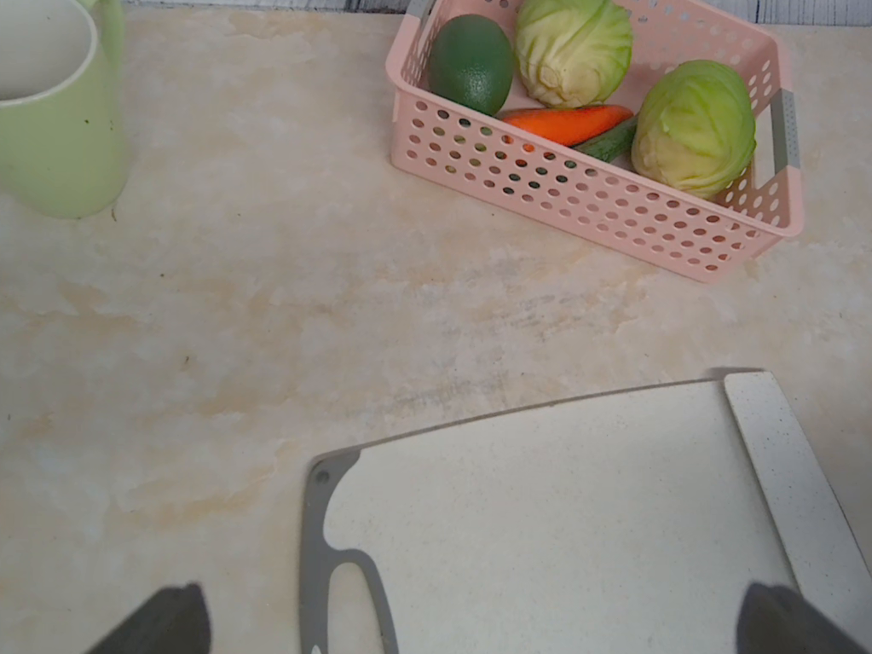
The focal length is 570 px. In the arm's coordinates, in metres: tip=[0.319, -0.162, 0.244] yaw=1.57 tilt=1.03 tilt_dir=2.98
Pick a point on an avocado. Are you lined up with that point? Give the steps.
Avocado: at (473, 61)
Spot straight below the gripper: (340, 624)
Error right in the picture ~ 0.058 m
Error up in the picture ~ 0.318 m
Picture right, in the arm's axes = (cos(yaw), sin(yaw)) = (cos(1.57), sin(1.57)) = (0.001, 1.000)
Picture up, in the arm's axes = (-sin(yaw), cos(yaw)) = (-1.000, 0.001)
Move = error right * picture right + error up * picture up = 0.058 * (0.001, 1.000) + 0.318 * (-1.000, 0.001) = (-0.318, 0.058) m
Goal = tip + move = (0.319, -0.162) + (-0.318, 0.058) = (0.001, -0.104) m
Length of the move = sqrt((-0.318)**2 + 0.058**2) = 0.323 m
Lined up (within 0.02 m)? 0.323 >= 0.02, so no
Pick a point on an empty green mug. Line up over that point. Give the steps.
Empty green mug: at (25, 117)
Spot straight below the gripper: (340, 624)
Error right in the picture ~ -0.170 m
Error up in the picture ~ 0.190 m
Picture right, in the arm's axes = (cos(yaw), sin(yaw)) = (cos(1.57), sin(1.57)) = (0.001, 1.000)
Picture up, in the arm's axes = (-sin(yaw), cos(yaw)) = (-1.000, 0.001)
Move = error right * picture right + error up * picture up = -0.170 * (0.001, 1.000) + 0.190 * (-1.000, 0.001) = (-0.190, -0.170) m
Goal = tip + move = (0.319, -0.162) + (-0.190, -0.170) = (0.129, -0.332) m
Length of the move = sqrt((-0.190)**2 + (-0.170)**2) = 0.255 m
Lined up before moving (within 0.02 m)? 0.255 >= 0.02, so no
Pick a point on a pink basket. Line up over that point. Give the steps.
Pink basket: at (592, 232)
Spot straight below the gripper: (340, 624)
Error right in the picture ~ 0.158 m
Error up in the picture ~ 0.229 m
Picture right, in the arm's axes = (cos(yaw), sin(yaw)) = (cos(1.57), sin(1.57)) = (0.001, 1.000)
Picture up, in the arm's axes = (-sin(yaw), cos(yaw)) = (-1.000, 0.001)
Move = error right * picture right + error up * picture up = 0.158 * (0.001, 1.000) + 0.229 * (-1.000, 0.001) = (-0.229, 0.158) m
Goal = tip + move = (0.319, -0.162) + (-0.229, 0.158) = (0.090, -0.004) m
Length of the move = sqrt((-0.229)**2 + 0.158**2) = 0.278 m
Lined up before moving (within 0.02 m)? 0.278 >= 0.02, so no
